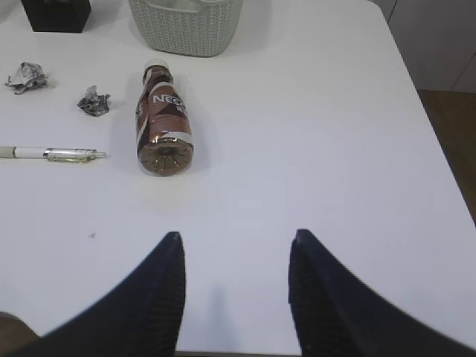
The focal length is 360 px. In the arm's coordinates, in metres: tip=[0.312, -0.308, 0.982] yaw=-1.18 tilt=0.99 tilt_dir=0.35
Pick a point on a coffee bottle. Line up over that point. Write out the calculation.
Coffee bottle: pixel (164, 133)
Spot straight below the gripper: (216, 334)
Gap right in the picture ≈ -0.055 m
Gap up in the picture ≈ 0.178 m
Picture right, in the arm's axes = (cos(yaw), sin(yaw)) = (cos(-1.18), sin(-1.18)) = (0.381, -0.925)
Picture up, in the arm's axes = (-sin(yaw), cos(yaw)) = (0.925, 0.381)
Move = gap right · picture right + gap up · picture up = -0.055 · (0.381, -0.925) + 0.178 · (0.925, 0.381) = (0.144, 0.119) m
Target = tip + move = (0.312, -0.308) + (0.144, 0.119) = (0.456, -0.189) m
Distance to move = √(0.144² + 0.119²) = 0.187 m
Lined up before moving (within 0.02 m)? 0.187 ≥ 0.02, so no
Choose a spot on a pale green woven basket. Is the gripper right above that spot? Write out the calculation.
Pale green woven basket: pixel (190, 27)
Spot straight below the gripper: (216, 334)
Gap right in the picture ≈ -0.040 m
Gap up in the picture ≈ 0.373 m
Picture right, in the arm's axes = (cos(yaw), sin(yaw)) = (cos(-1.18), sin(-1.18)) = (0.381, -0.925)
Picture up, in the arm's axes = (-sin(yaw), cos(yaw)) = (0.925, 0.381)
Move = gap right · picture right + gap up · picture up = -0.040 · (0.381, -0.925) + 0.373 · (0.925, 0.381) = (0.330, 0.179) m
Target = tip + move = (0.312, -0.308) + (0.330, 0.179) = (0.642, -0.129) m
Distance to move = √(0.330² + 0.179²) = 0.375 m
Lined up (within 0.02 m)? 0.375 ≥ 0.02, so no
